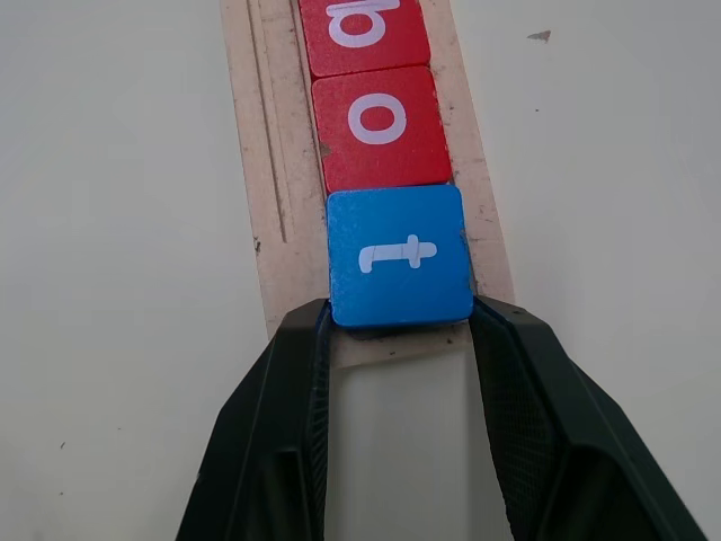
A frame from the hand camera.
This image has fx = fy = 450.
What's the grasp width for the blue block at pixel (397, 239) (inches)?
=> I'd put it at 1.1 in.
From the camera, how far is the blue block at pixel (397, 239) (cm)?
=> The camera is 9.3 cm from the blue block at pixel (397, 239).
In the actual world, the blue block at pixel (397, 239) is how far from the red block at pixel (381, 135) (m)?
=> It comes to 0.031 m.
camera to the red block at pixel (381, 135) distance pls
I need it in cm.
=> About 10.8 cm from the camera.
